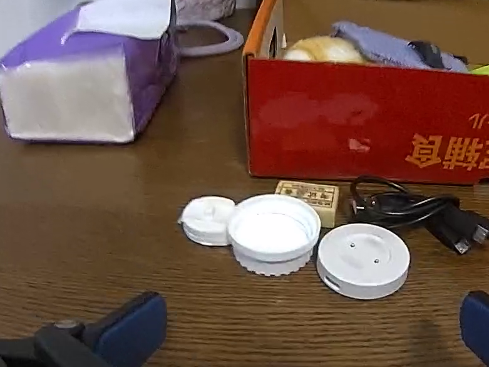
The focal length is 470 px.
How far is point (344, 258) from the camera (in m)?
0.200
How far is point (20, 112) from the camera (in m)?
0.270
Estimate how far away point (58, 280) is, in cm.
18.9
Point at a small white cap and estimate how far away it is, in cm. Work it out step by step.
Location: (364, 261)
Edge pixels: (317, 256), (408, 266)
Span in the image = √((408 − 317)² + (266 − 256)²) = 92 px
Physical span ≈ 4.0 cm
Depth = focal length × physical span ÷ span in the image = 470 × 4.0 ÷ 92 = 20.4 cm
